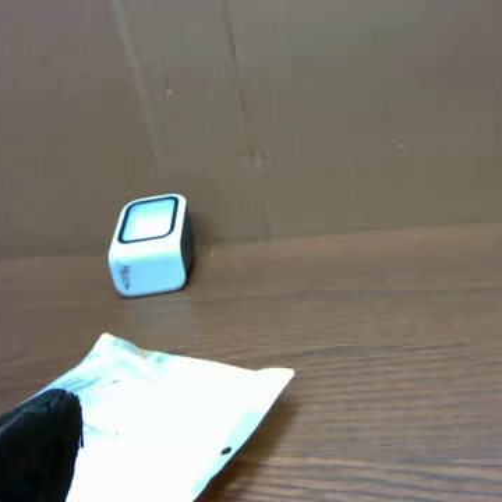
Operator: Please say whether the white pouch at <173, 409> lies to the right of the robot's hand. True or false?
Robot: false
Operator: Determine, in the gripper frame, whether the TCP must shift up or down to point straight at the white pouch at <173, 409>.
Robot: down
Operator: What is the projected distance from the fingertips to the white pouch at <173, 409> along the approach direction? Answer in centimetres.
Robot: 18.0 cm
